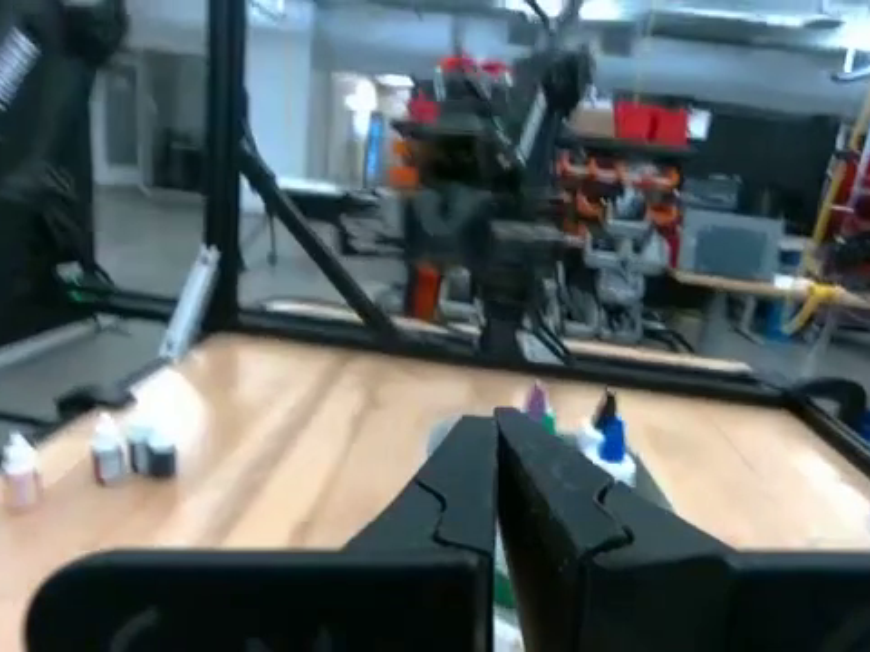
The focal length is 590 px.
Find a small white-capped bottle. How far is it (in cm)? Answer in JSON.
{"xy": [20, 455], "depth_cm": 37.1}
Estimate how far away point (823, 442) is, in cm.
63.3
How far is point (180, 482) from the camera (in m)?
0.43
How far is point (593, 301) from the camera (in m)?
2.27
